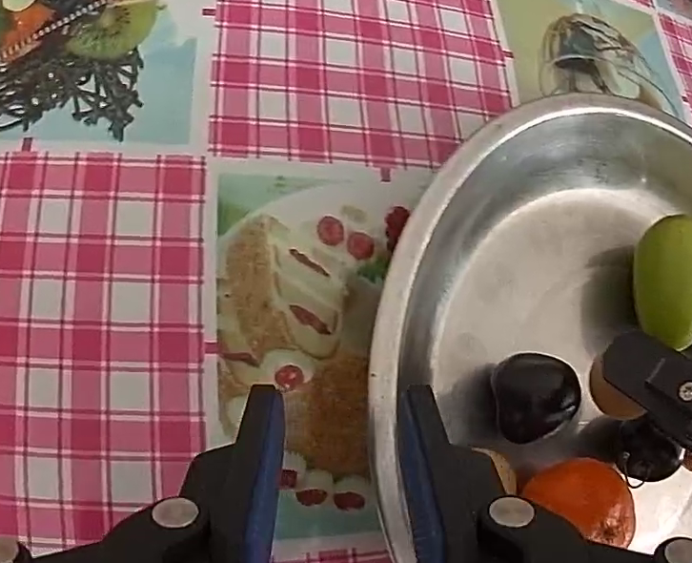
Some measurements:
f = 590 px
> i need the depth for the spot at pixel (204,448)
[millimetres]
The spot at pixel (204,448) lies at roughly 161 millimetres from the camera.
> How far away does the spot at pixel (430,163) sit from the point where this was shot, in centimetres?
The spot at pixel (430,163) has a depth from the camera of 21.0 centimetres.
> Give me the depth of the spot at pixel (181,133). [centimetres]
The depth of the spot at pixel (181,133) is 18.5 centimetres.
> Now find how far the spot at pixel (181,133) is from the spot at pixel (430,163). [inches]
Measured point to point, the spot at pixel (430,163) and the spot at pixel (181,133) are 3.5 inches apart.
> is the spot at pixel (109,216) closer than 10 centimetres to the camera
No
